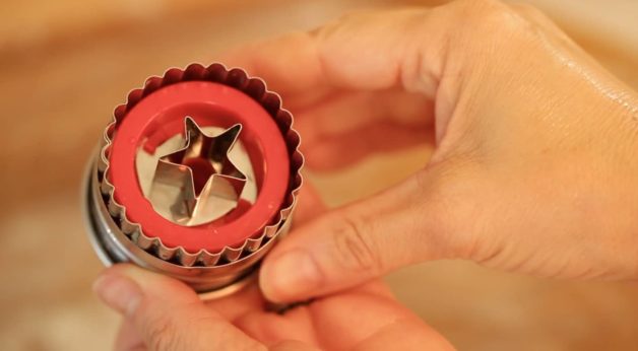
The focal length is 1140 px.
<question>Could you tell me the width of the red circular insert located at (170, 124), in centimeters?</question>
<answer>5 cm</answer>
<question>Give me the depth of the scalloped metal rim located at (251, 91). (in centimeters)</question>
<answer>30 cm</answer>
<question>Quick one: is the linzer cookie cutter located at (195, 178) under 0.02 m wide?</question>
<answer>No</answer>
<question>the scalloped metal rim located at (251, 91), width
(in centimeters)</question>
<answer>5 cm</answer>
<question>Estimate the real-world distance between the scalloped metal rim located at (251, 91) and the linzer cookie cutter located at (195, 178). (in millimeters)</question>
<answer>27 mm</answer>
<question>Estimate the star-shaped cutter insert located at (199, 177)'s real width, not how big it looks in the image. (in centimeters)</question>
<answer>3 cm</answer>
